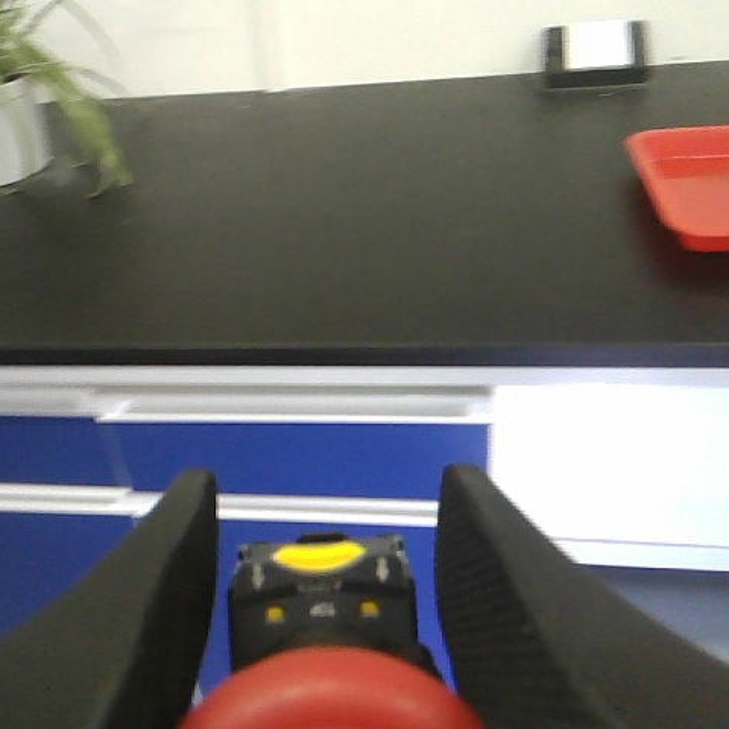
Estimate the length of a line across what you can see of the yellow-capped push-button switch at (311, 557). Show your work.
True span: about 1.4 cm
Edges: (275, 560), (363, 555)
Span in the image = sqrt((363 - 275)^2 + (560 - 555)^2) = 88 px
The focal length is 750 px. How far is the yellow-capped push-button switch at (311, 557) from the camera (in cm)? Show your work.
Distance = focal length * true span / span in the image = 750 * 1.4 / 88 = 11.9 cm
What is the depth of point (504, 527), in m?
0.098
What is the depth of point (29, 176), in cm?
104.0
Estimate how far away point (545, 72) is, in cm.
113.3
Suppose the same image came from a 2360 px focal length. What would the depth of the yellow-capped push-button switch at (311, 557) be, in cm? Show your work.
Distance = focal length * true span / span in the image = 2360 * 1.4 / 88 = 37.5 cm
